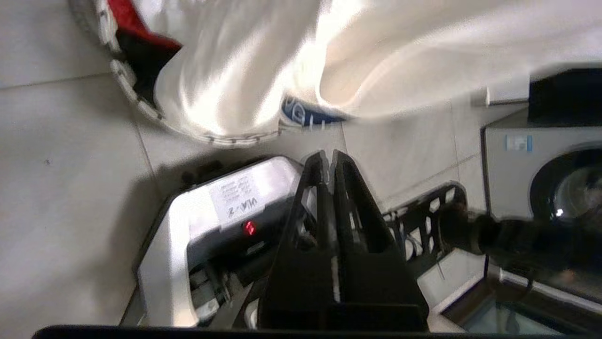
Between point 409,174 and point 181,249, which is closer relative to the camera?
point 181,249

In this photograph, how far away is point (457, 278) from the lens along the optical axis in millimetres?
1444

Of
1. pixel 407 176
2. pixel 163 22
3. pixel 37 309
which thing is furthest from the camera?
pixel 407 176

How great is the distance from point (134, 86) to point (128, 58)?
50 millimetres

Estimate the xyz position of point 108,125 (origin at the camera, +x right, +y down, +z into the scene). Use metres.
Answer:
(-0.429, -0.106, 0.674)

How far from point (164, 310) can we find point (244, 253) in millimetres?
173

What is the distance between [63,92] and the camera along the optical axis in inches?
25.00

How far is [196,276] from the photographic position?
585 millimetres

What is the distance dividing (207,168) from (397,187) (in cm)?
69.5

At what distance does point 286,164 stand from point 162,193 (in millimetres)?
315

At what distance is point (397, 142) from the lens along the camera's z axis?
112.8cm

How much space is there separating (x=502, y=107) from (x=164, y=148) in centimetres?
151.6

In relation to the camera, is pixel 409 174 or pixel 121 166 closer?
pixel 121 166

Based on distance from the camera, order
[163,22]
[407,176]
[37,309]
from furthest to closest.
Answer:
[407,176], [37,309], [163,22]

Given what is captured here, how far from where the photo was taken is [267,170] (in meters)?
0.638

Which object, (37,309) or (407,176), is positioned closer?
(37,309)

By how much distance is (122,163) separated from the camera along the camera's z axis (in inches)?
27.22

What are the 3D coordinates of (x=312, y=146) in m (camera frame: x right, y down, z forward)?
(0.034, -0.083, 0.957)

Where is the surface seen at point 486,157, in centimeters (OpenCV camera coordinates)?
(87.4, -7.3, 144.3)

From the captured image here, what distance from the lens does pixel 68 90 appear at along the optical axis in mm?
639

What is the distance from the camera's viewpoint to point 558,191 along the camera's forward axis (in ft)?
3.930

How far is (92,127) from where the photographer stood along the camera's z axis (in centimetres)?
66.1

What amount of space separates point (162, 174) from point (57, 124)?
0.751 ft
